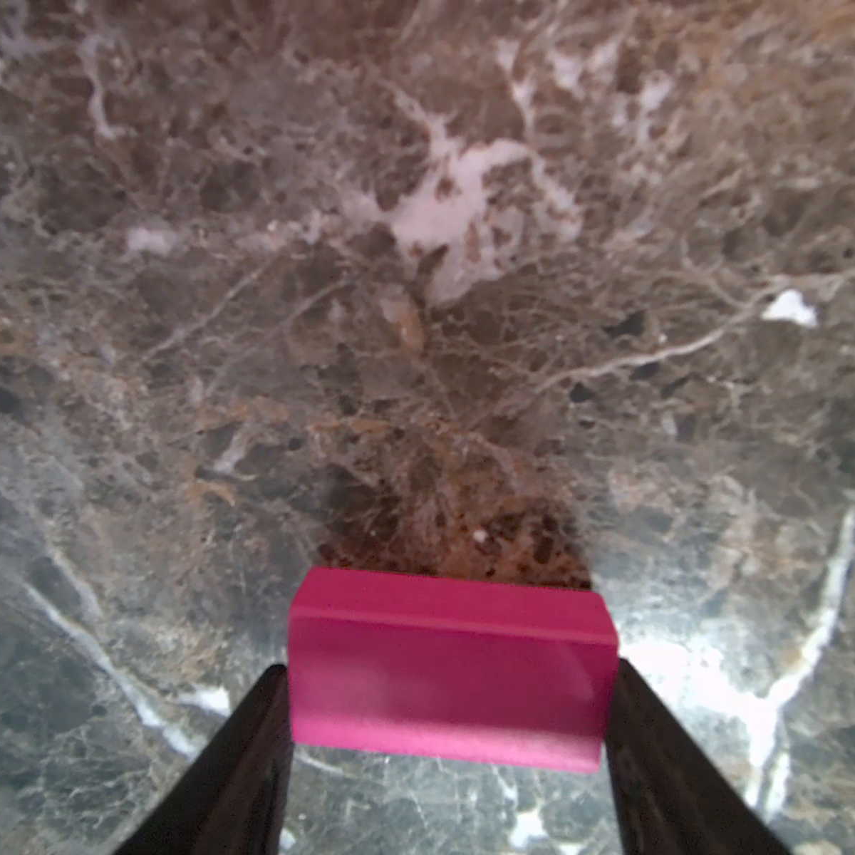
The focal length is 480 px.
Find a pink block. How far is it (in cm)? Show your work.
Position in the image: (432, 666)
Opposite edges: (288, 654), (613, 684)
Apparent size = √((613 − 288)² + (684 − 654)²) = 326 px
Physical size ≈ 5.9 cm
Depth = focal length × physical size ÷ apparent size = 480 × 5.9 ÷ 326 = 8.7 cm
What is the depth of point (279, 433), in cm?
9.6
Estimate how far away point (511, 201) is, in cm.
8.6
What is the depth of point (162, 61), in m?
0.083
